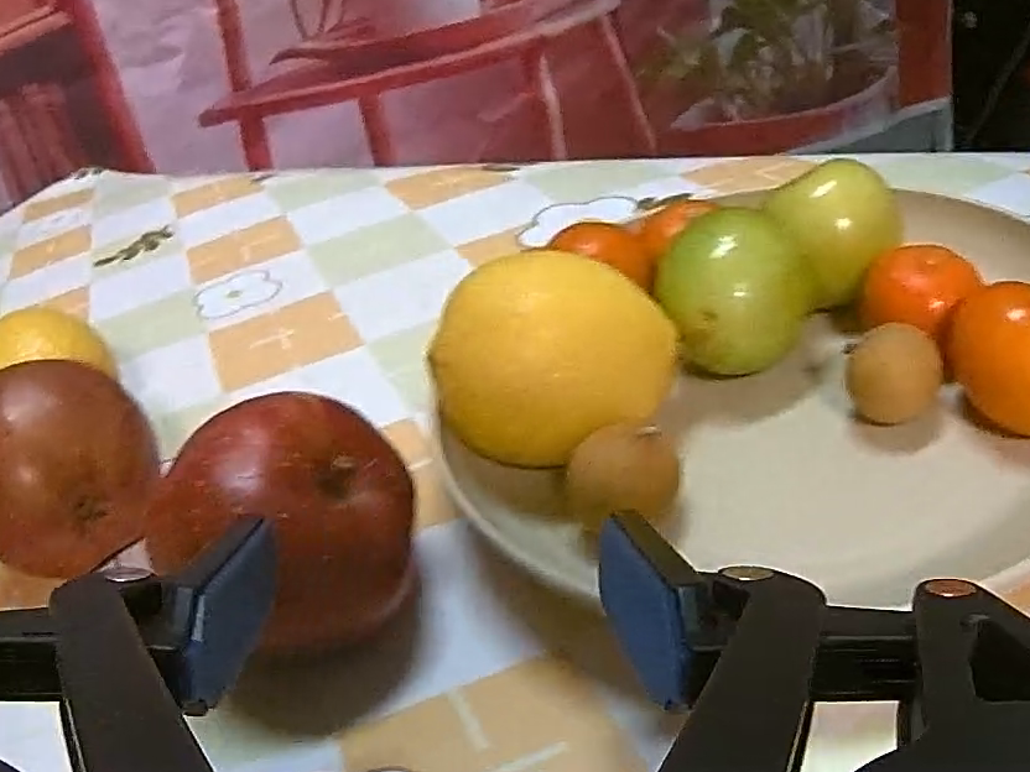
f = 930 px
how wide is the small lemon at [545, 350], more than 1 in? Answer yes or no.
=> Yes.
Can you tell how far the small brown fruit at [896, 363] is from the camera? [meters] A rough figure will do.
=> Depth: 0.21 m.
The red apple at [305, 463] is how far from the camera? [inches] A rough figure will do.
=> Maybe 8 in.
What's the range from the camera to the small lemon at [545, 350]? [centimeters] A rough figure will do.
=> Looks like 22 cm.
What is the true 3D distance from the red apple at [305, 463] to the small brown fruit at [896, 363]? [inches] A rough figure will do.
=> Just about 6 in.
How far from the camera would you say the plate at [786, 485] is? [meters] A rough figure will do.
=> That's 0.22 m.
